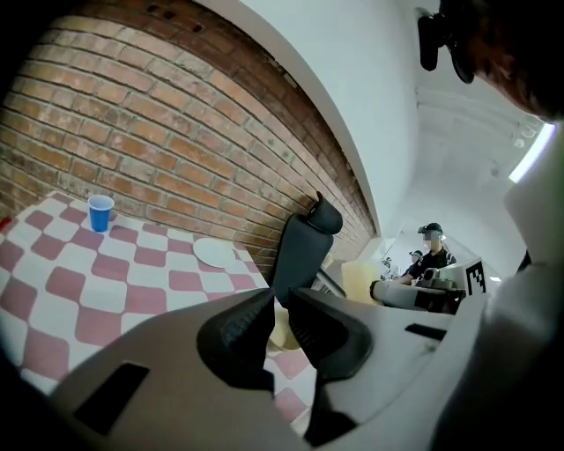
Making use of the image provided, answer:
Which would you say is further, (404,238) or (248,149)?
(404,238)

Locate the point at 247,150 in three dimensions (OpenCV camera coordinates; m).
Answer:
(-0.125, -0.273, 0.445)

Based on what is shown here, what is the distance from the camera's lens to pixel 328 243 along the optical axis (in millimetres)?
891

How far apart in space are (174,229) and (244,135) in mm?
430

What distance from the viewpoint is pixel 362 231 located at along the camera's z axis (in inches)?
67.63

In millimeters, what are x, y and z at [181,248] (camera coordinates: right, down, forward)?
(-325, 79, 372)

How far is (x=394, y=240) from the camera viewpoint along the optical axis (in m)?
2.436

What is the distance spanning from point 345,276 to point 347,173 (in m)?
0.889

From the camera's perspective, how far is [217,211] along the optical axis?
499 mm

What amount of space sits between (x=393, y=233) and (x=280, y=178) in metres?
2.935

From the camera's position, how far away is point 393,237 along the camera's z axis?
235.2 centimetres

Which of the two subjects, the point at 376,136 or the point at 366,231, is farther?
the point at 366,231

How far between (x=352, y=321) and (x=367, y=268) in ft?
0.465

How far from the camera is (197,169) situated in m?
0.385

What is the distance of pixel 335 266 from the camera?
1256mm

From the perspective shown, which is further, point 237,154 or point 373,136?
point 373,136

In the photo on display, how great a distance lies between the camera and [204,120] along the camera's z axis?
0.320 metres

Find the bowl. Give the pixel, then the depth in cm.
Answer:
[283,331], 28.5 cm
